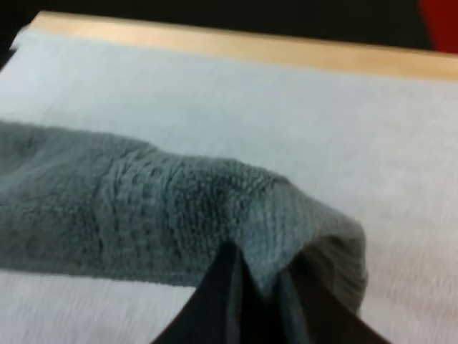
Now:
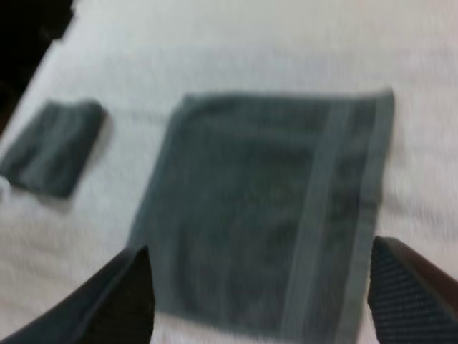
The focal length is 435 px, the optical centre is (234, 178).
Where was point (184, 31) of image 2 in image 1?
[145, 96]
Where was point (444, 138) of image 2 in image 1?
[418, 288]
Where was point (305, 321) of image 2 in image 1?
out of view
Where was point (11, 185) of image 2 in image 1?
out of view
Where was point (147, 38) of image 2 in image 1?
[101, 92]
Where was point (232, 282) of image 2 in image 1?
out of view
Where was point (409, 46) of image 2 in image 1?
[387, 175]
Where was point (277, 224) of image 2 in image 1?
out of view
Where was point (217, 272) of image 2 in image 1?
out of view
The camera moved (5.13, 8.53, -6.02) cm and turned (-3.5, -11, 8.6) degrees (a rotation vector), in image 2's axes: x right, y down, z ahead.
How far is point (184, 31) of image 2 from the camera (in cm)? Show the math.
Match in image 1: (145, 96)
Lens distortion: small
Without the rotation = (145, 96) rotated by (3.5, 11, -8.6) degrees = (216, 78)
Parallax in y = 78 - 31 = 47 px
Pixels from centre = 78 - 178 = -100 px
Depth = (focal length * move down - pixels from centre * move ahead) / parallax = (435 * 8.53 - (-100) * (-6.02)) / 47 = (3710.55 - 602) / 47 = 3108.55 / 47 = 66.1 cm
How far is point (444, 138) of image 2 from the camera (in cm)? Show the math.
Match in image 1: (418, 288)
Lens distortion: small
Without the rotation = (418, 288) rotated by (3.5, 11, -8.6) degrees = (538, 233)
Parallax in y = 233 - 138 = 95 px
Pixels from centre = 233 - 178 = 55 px
Depth = (focal length * move down - pixels from centre * move ahead) / parallax = (435 * 8.53 - 55 * (-6.02)) / 95 = (3710.55 - (-331.1)) / 95 = 4041.65 / 95 = 42.5 cm
